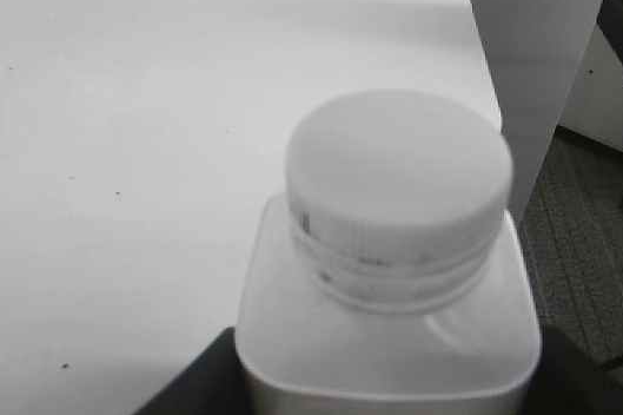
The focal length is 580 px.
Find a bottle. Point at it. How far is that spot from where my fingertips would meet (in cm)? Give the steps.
Where the fingertips would meet: pixel (390, 372), depth ~ 12.0 cm
Bottle: pixel (389, 331), depth ~ 9.9 cm
Forward = object depth - fingertip depth = 9.9 - 12.0 = -2.1 cm
Right of the fingertips ~ -0.1 cm
Down from the fingertips ~ -1.3 cm
Distance = sqrt(forward**2 + right**2 + down**2) = sqrt((-2.1)**2 + (-0.1)**2 + (-1.3)**2) = 2.5 cm
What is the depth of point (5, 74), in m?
0.304
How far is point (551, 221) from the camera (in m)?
1.192
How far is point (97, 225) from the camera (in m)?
0.237
